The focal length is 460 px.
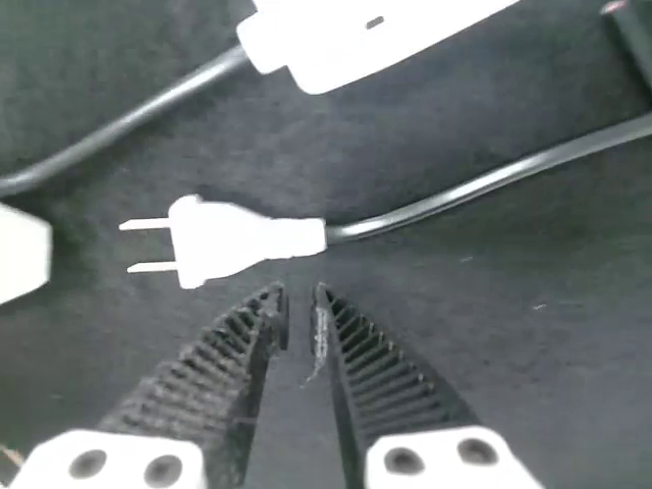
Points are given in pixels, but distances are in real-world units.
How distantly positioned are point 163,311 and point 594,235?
0.132 metres

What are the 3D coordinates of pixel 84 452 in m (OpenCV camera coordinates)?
(-0.038, 0.034, 0.074)

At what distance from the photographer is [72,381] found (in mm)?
169

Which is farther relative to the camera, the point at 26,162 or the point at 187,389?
the point at 26,162

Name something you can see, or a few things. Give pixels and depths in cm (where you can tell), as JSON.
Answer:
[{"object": "cable", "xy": [219, 68]}, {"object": "white two-prong plug", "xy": [229, 242], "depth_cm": 13.1}, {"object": "white socket block", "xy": [18, 254], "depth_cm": 13.6}]

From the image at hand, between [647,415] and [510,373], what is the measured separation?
5.6 centimetres

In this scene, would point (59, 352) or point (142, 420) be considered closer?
point (142, 420)

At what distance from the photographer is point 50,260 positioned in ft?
0.469

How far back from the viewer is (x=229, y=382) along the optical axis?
0.093 metres

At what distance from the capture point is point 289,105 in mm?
116

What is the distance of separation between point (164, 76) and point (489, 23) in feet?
0.254

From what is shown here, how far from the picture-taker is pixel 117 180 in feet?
0.421

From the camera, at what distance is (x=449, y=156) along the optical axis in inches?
4.75

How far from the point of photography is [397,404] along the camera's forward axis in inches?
3.48

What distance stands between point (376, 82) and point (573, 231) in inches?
2.75

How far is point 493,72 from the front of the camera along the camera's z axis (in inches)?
4.33

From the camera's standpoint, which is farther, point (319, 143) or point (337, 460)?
point (337, 460)

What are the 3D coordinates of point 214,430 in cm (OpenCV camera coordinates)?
(-1.9, 3.4, 8.2)
